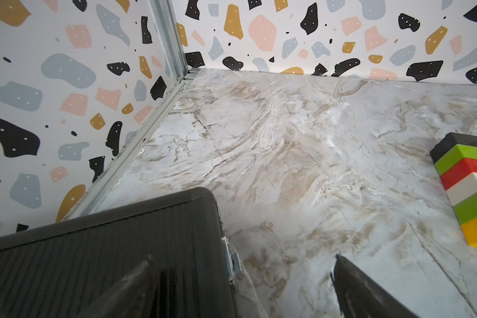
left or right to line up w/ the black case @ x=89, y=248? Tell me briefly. Relative to the end effector, the black case @ x=89, y=248 falls on the left.
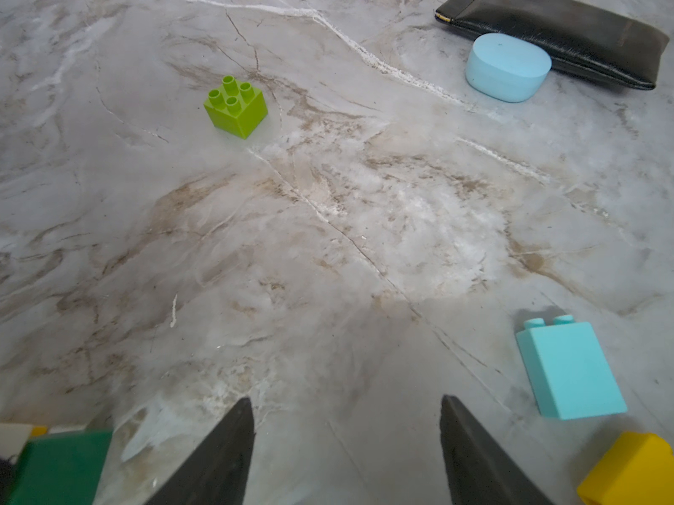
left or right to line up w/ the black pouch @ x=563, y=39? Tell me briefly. Relative to the end effector, the black pouch @ x=563, y=39 falls on the right.
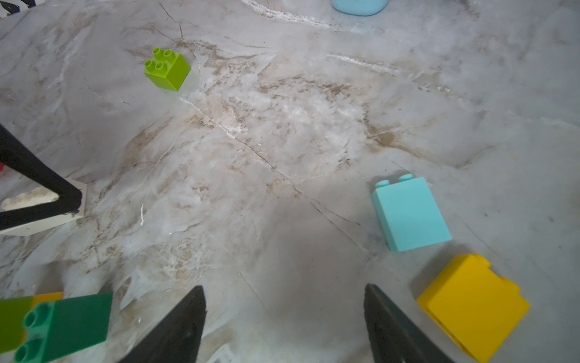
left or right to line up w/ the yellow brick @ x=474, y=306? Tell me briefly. Relative to the end effector, the yellow brick @ x=474, y=306 falls on the right.
